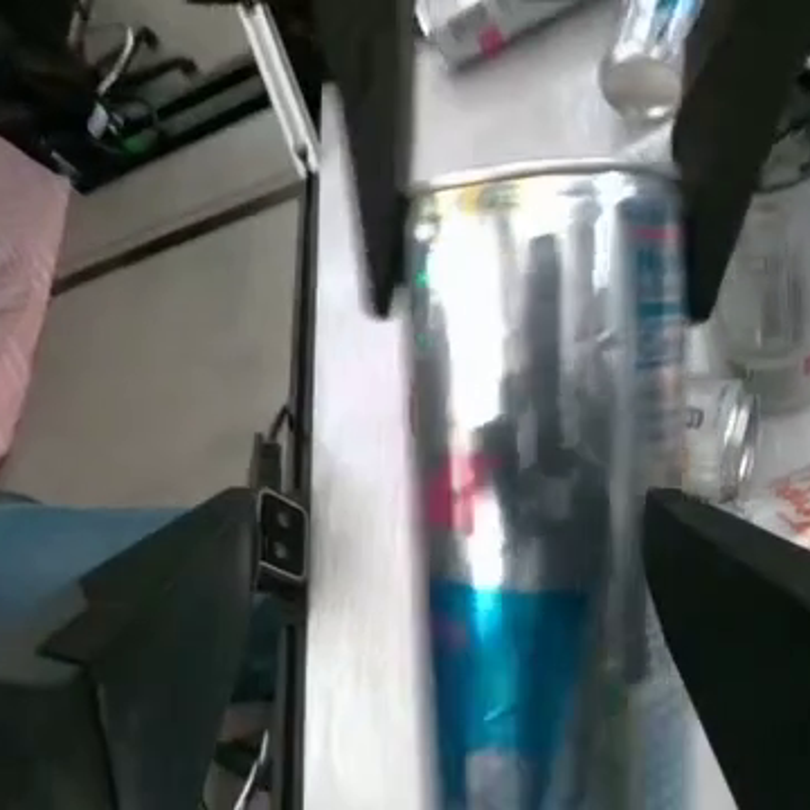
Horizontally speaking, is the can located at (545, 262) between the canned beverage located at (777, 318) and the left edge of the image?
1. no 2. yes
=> 2
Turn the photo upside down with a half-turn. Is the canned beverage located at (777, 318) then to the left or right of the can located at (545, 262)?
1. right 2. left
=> 2
